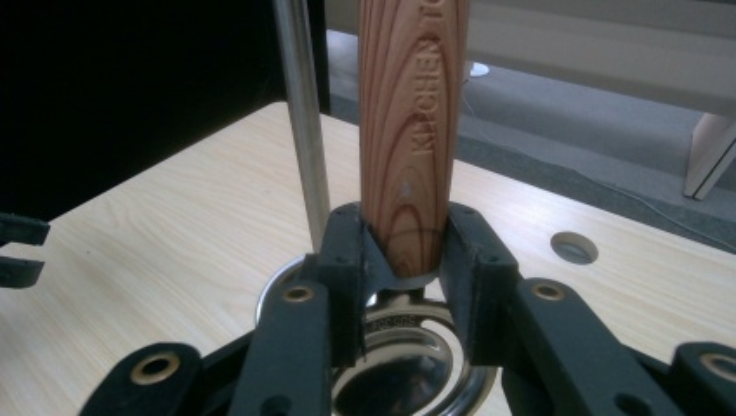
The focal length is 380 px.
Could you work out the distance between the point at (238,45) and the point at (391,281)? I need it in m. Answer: 1.562
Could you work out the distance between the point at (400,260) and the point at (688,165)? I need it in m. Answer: 2.417
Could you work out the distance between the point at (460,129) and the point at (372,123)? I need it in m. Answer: 2.190
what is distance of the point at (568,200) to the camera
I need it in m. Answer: 0.492
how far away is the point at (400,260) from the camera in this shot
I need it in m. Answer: 0.101
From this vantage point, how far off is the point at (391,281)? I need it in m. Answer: 0.101
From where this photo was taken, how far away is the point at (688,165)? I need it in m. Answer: 1.889
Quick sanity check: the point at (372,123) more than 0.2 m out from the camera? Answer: Nope.
